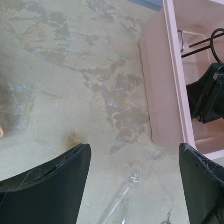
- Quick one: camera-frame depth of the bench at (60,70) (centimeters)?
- Looks like 37.9 centimeters.
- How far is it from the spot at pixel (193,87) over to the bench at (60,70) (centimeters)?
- Around 23.8 centimeters, point to point.
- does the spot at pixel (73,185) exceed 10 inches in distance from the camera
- No.
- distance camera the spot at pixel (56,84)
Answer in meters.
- The spot at pixel (56,84) sits about 0.373 meters away.
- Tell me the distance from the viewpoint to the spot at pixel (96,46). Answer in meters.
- Maybe 0.410 meters.
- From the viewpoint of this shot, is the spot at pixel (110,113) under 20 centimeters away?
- No.
